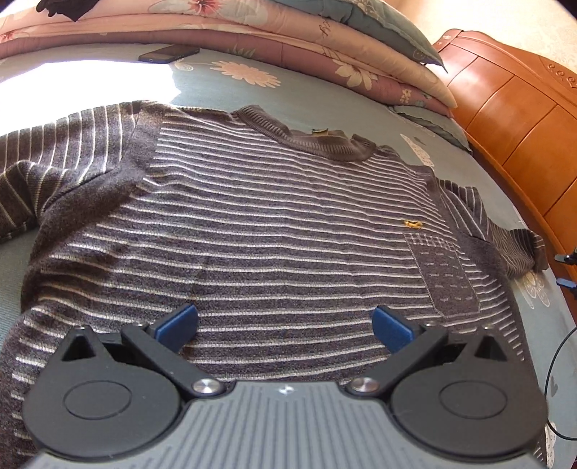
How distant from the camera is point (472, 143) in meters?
0.845

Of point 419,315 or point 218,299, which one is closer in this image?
point 218,299

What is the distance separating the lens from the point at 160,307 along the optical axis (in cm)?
13.7

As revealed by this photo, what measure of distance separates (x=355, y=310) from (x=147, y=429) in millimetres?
167

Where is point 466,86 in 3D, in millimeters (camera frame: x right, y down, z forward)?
(836, -726, 875)

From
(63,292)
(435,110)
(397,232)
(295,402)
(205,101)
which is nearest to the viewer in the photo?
(295,402)

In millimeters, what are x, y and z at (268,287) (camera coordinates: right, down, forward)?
(-11, 29, 175)

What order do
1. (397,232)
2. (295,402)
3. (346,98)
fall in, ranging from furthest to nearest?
1. (346,98)
2. (397,232)
3. (295,402)

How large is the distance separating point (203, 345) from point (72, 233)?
10.4 centimetres

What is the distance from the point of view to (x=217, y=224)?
0.192 m

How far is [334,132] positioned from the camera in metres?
0.334

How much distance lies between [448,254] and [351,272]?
15.3cm

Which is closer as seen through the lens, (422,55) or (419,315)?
(419,315)

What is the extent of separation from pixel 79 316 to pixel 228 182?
162mm

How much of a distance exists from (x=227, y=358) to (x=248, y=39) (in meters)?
0.731

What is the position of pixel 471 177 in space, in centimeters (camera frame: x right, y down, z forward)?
(51.3, -18.2, 59.8)

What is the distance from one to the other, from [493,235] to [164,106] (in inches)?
22.05

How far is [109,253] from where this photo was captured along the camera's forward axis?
0.136 meters

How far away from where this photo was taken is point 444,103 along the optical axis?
76.9 centimetres

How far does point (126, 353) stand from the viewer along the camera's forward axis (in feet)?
0.260

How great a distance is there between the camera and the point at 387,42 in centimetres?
61.5

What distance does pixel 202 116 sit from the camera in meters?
0.274

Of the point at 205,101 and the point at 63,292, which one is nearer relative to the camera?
the point at 63,292
